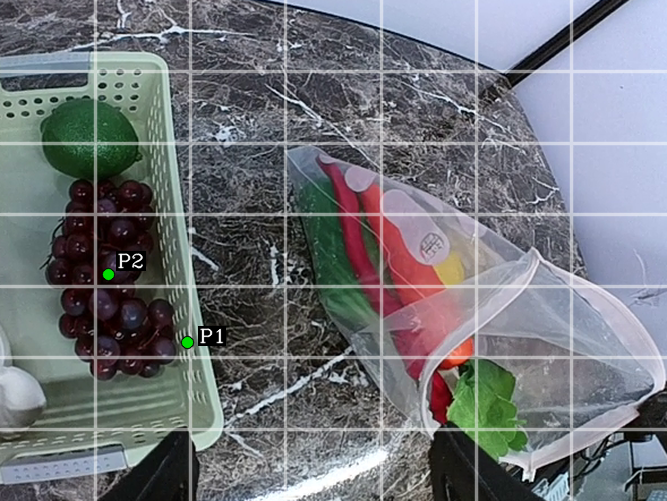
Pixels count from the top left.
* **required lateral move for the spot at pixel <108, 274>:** left
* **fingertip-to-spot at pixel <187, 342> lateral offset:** 84 millimetres to the left
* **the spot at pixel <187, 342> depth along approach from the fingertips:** 137 millimetres
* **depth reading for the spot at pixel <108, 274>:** 228 millimetres
